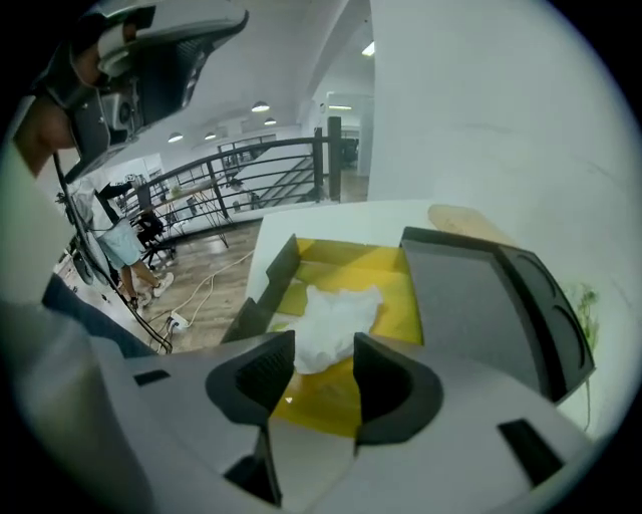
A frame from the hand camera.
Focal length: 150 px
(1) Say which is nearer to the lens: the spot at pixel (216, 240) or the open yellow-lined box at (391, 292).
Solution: the open yellow-lined box at (391, 292)
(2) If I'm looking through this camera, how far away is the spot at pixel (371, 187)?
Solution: about 0.932 m
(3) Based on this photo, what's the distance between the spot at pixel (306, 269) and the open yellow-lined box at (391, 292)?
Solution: about 0.124 m
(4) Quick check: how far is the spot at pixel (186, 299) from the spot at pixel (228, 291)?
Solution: about 0.436 m
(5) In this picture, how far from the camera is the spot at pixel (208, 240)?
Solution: about 1.699 m
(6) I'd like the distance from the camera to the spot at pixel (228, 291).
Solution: about 1.107 m
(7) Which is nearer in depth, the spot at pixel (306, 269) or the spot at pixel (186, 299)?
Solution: the spot at pixel (306, 269)
